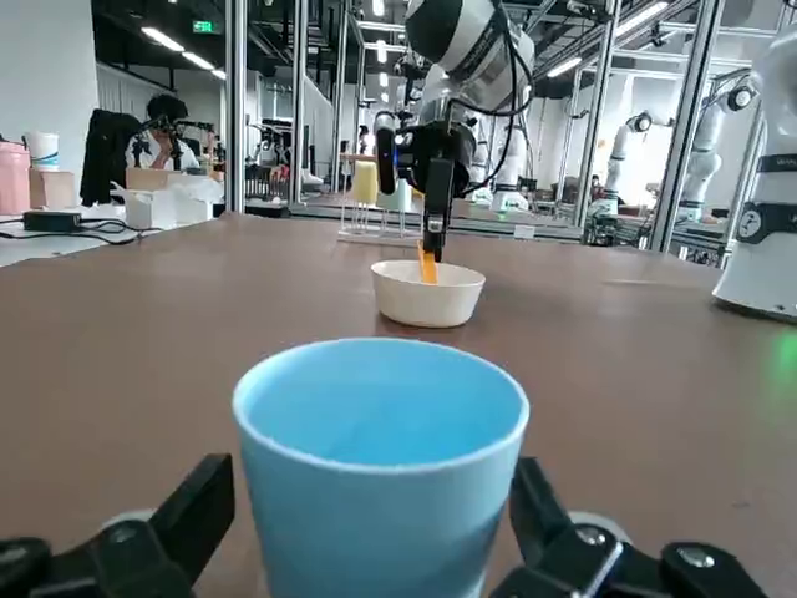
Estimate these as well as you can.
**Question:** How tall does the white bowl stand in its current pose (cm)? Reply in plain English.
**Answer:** The white bowl stands 4.4 centimetres high.

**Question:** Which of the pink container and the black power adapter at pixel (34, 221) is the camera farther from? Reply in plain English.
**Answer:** Comparing the black power adapter at pixel (34, 221) and the pink container, the more distant object is the pink container.

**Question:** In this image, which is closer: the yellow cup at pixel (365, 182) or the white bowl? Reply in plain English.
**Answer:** The nearer to the camera, of the yellow cup at pixel (365, 182) and the white bowl, is the white bowl.

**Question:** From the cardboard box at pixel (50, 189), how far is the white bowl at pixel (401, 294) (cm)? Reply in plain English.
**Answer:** distance from the cardboard box at pixel (50, 189) to the white bowl at pixel (401, 294) is roughly 114.6 centimetres

